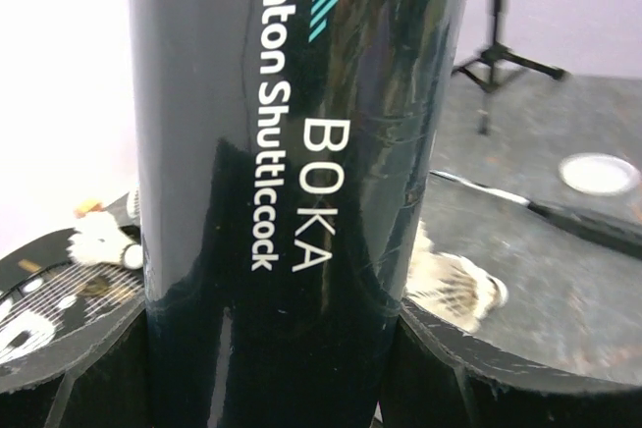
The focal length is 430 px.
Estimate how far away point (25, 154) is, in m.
0.576
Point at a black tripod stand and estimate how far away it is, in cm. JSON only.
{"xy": [496, 53], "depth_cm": 58.6}
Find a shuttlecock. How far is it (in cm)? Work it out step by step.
Pixel: (102, 244)
Edge pixels: (104, 263), (109, 213)
Apparent span = √((109 − 104)² + (263 − 213)²) = 50 px
True span ≈ 6.0 cm
Depth = focal length × true span ÷ apparent span = 430 × 6.0 ÷ 50 = 51.6 cm
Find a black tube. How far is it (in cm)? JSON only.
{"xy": [282, 215], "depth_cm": 7.5}
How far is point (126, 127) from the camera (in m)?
0.664
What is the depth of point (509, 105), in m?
0.603
